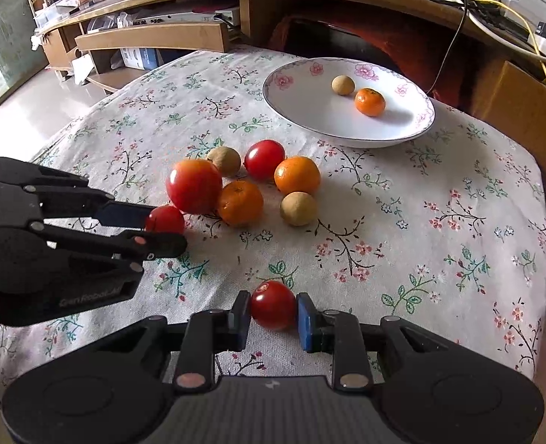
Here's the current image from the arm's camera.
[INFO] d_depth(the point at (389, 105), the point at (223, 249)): 3 in
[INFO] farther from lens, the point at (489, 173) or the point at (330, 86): The point at (330, 86)
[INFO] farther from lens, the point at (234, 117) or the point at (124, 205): The point at (234, 117)
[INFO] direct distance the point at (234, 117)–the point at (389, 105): 7 in
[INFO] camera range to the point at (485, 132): 10 in
